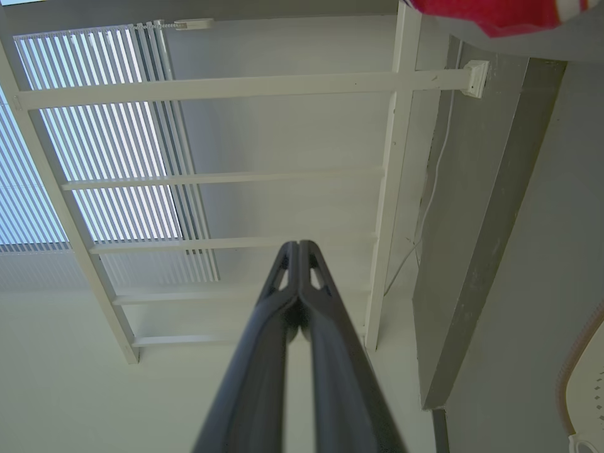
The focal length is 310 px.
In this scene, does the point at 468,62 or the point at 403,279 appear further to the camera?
the point at 403,279

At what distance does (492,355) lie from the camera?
75.9 cm

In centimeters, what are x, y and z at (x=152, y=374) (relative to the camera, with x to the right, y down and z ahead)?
(-53.2, 52.5, 106.3)

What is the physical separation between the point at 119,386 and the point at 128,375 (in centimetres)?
4.3

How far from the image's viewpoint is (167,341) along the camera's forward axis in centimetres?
107.5

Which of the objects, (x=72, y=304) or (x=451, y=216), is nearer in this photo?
(x=451, y=216)

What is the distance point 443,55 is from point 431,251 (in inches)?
19.25

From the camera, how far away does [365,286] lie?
3.429ft

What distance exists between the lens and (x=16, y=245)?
42.10 inches

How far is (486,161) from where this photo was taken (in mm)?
664

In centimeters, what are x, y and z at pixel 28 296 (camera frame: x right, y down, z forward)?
(-110.4, 28.4, 116.5)

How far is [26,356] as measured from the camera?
107.3 centimetres

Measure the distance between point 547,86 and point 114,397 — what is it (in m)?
1.454

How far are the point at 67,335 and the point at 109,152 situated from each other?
0.765 meters

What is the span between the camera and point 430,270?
2.881 feet

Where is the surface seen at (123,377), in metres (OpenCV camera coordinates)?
(-0.638, 0.538, 1.056)

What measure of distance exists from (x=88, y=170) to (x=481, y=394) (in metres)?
1.240

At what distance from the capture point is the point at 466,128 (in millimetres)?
670

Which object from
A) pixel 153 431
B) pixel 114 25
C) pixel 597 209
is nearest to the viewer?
pixel 597 209

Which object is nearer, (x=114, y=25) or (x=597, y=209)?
(x=597, y=209)

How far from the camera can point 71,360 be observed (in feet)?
3.519

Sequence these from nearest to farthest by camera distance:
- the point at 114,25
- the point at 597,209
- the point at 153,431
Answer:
the point at 597,209, the point at 114,25, the point at 153,431

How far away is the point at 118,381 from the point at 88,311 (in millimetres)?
303
